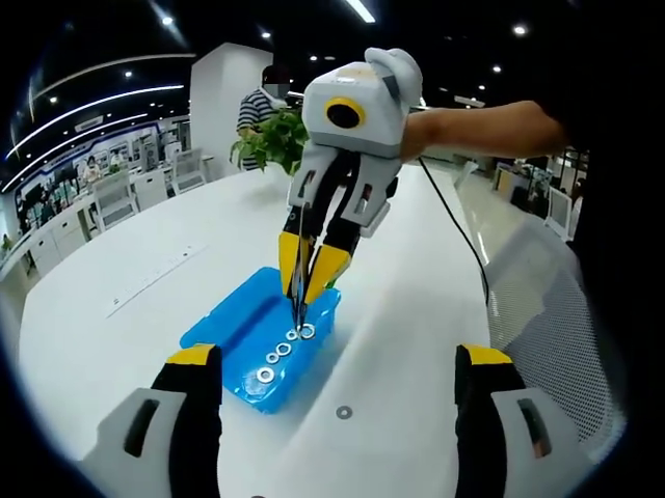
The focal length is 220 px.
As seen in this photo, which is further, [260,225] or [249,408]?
[260,225]

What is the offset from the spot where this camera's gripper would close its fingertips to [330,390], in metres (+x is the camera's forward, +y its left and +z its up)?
(0.085, 0.011, -0.092)

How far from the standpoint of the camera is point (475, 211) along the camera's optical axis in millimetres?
3248

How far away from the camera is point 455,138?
201 mm

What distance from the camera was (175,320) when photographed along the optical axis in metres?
0.254

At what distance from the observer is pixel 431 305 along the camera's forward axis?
0.317m

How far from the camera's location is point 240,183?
959 mm

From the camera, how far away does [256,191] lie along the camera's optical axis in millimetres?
822

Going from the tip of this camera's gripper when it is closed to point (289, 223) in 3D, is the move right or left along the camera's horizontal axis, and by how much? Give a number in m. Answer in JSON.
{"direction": "left", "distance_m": 0.041}

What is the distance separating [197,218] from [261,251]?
33.1 centimetres

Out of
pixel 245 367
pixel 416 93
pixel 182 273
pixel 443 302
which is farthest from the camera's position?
pixel 182 273

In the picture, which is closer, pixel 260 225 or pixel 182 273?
pixel 182 273

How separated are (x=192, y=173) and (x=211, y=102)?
3.854 feet

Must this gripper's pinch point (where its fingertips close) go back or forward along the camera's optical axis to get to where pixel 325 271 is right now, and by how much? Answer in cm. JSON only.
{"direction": "forward", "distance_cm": 4.0}

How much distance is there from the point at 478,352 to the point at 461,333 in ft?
0.732

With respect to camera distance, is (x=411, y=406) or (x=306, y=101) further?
(x=411, y=406)

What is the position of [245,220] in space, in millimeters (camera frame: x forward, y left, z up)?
(568, 254, 83)

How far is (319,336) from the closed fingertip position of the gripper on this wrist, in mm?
129

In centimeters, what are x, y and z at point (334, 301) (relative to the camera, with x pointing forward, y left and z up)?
(25.7, 0.4, -6.1)

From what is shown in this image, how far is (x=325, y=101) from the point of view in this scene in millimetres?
119

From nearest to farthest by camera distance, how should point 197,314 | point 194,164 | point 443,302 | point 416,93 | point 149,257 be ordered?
point 416,93 < point 197,314 < point 443,302 < point 149,257 < point 194,164

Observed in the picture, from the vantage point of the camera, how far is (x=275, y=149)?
0.614m

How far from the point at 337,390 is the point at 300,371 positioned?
0.145 ft

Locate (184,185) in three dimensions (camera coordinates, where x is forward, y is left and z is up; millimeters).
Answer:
(2080, 1832, 781)

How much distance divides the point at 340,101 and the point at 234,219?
0.547m

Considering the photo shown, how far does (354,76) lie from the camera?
10.7cm

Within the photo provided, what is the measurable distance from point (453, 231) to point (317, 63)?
15.602 ft
